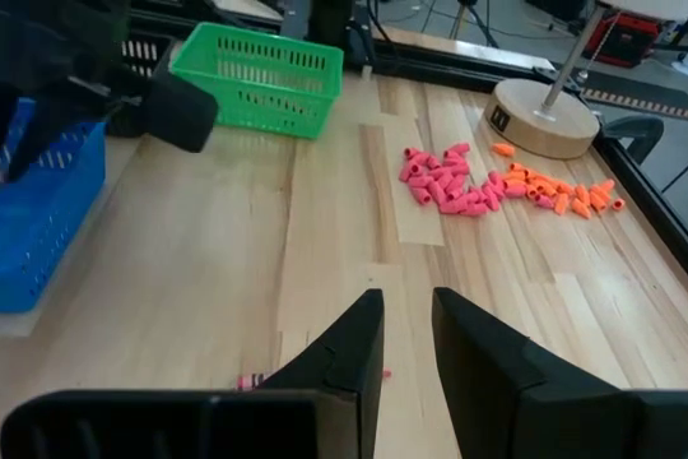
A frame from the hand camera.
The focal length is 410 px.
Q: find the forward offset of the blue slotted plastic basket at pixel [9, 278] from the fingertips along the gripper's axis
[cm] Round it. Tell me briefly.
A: Something like 9 cm.
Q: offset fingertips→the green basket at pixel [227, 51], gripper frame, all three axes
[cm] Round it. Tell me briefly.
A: 18 cm left, 8 cm up and 40 cm forward, gripper frame.
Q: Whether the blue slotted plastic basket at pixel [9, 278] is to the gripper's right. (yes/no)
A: no
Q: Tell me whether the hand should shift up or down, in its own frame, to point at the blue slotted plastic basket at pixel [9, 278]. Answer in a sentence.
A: In the gripper frame, pointing straight at the blue slotted plastic basket at pixel [9, 278] requires the gripper to move down.
